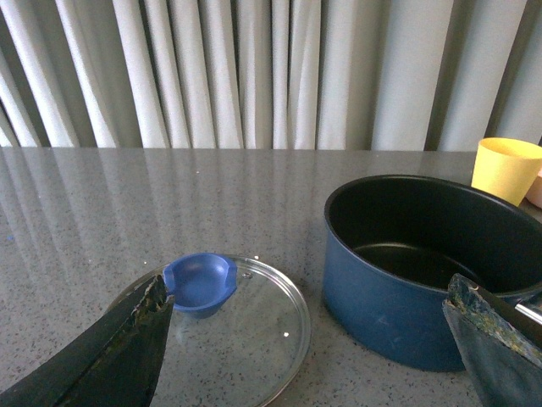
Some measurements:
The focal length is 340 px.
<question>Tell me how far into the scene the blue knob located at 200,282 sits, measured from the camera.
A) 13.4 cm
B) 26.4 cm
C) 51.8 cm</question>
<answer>B</answer>
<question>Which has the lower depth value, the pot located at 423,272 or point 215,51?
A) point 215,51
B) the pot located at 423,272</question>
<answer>B</answer>
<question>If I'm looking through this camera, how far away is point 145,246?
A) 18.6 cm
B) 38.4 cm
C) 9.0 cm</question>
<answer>B</answer>
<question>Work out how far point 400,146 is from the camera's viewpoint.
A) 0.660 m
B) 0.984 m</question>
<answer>A</answer>
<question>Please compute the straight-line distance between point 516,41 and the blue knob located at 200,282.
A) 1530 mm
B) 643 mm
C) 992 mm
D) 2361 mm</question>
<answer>B</answer>
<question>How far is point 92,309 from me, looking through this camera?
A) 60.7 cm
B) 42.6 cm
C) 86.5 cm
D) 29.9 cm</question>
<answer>D</answer>
